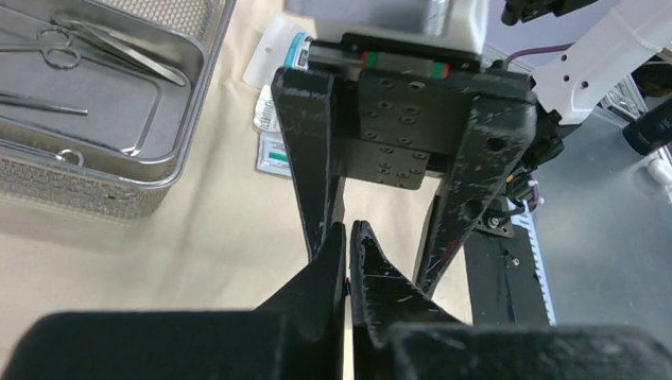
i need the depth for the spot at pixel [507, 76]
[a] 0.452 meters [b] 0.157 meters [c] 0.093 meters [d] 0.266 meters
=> [b] 0.157 meters
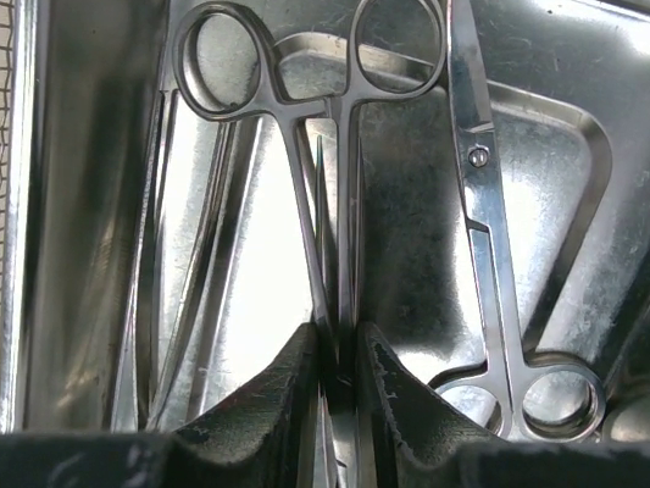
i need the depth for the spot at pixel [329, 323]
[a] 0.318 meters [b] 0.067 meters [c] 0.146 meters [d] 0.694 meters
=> [c] 0.146 meters
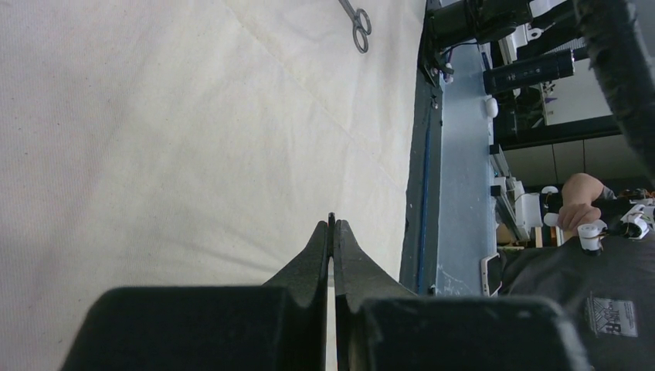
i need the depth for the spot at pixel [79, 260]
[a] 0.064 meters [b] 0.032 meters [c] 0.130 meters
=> [c] 0.130 meters
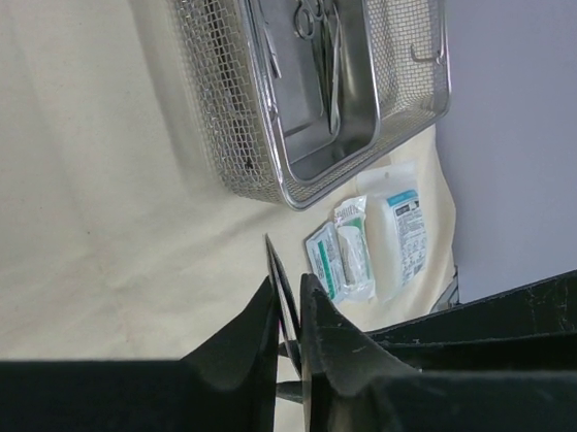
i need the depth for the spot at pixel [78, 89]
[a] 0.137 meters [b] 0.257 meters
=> [b] 0.257 meters
